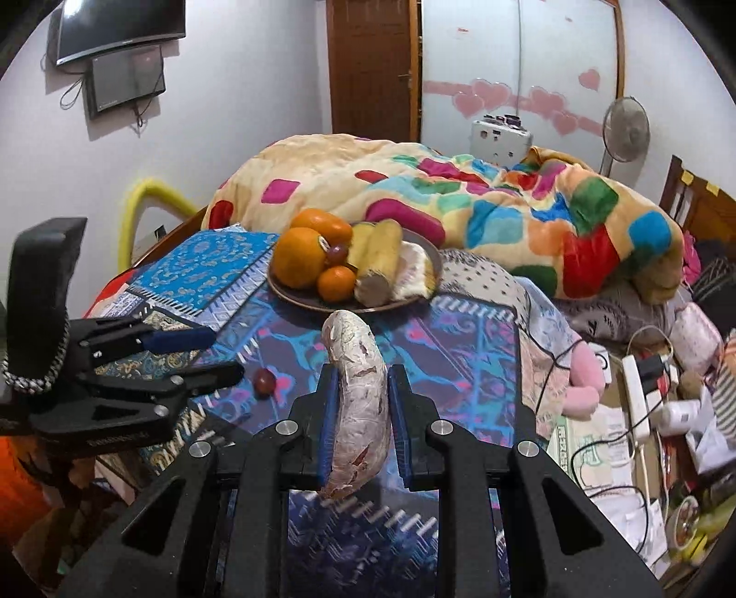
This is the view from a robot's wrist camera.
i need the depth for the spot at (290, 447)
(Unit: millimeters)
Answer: 71 mm.
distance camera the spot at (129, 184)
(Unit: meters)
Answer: 0.895 m.
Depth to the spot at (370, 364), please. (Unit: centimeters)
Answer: 11.8 cm.
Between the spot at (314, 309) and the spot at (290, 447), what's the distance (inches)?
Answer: 7.1 in.
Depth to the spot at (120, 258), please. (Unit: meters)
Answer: 0.945 m.
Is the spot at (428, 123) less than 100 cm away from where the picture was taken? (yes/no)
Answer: No.
